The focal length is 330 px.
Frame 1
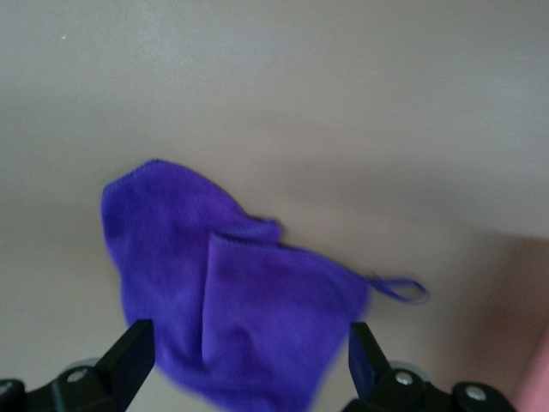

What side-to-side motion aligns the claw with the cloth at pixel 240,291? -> left 1.6 centimeters
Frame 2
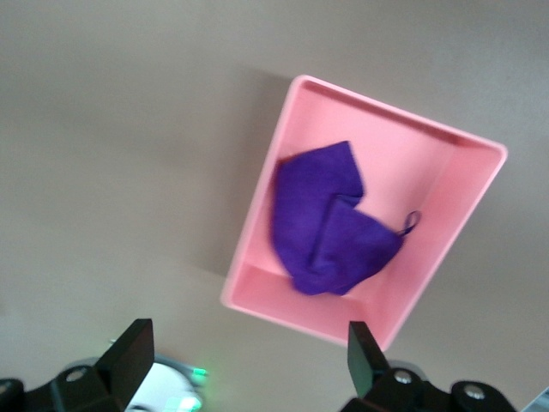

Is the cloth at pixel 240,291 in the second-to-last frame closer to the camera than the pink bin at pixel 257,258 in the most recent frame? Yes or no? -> yes
